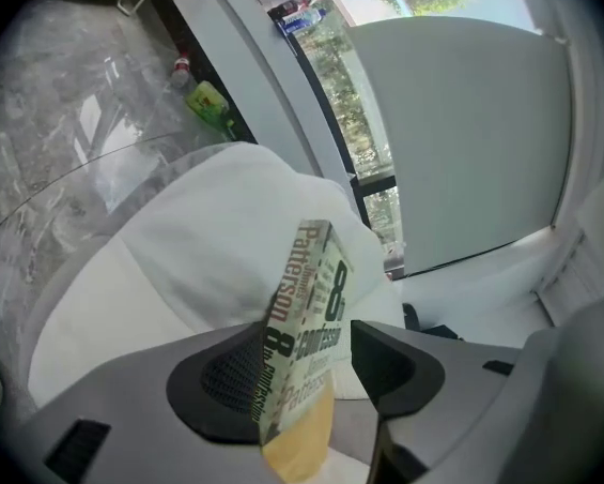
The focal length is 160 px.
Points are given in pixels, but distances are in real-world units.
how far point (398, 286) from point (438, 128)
1203 mm
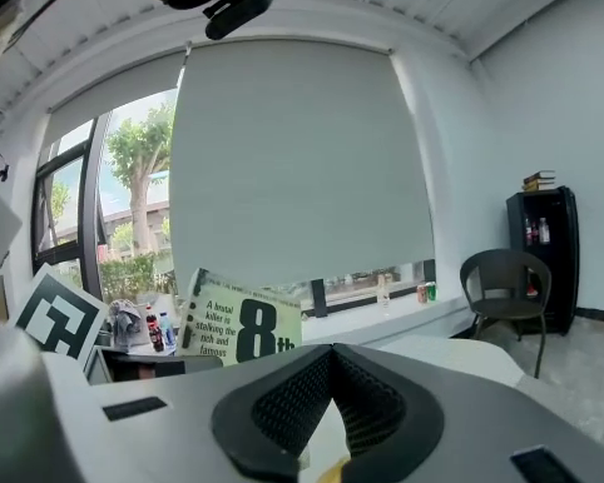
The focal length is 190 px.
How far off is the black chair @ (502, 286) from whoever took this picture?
777 mm
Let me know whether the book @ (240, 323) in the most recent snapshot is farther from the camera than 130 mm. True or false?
true
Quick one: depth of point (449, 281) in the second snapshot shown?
1052 mm
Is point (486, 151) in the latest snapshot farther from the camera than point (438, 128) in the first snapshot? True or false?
true
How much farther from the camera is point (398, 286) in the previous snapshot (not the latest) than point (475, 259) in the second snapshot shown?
339 mm
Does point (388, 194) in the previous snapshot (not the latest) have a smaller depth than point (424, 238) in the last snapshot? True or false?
true
